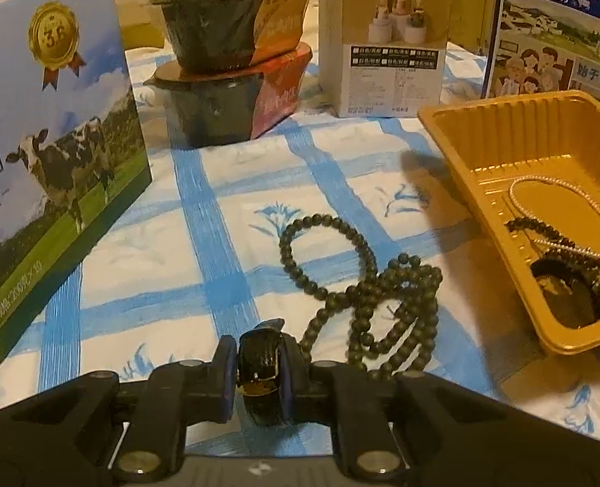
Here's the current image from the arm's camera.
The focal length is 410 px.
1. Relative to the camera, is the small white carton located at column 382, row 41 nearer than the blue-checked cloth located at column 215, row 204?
no
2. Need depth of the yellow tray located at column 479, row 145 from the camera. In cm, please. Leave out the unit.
36.5
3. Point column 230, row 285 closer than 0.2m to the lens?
no
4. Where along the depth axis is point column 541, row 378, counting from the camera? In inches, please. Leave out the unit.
8.3
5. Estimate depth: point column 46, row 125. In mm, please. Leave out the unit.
219
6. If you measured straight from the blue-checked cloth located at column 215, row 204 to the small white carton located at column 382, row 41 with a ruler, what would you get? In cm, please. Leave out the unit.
26.9
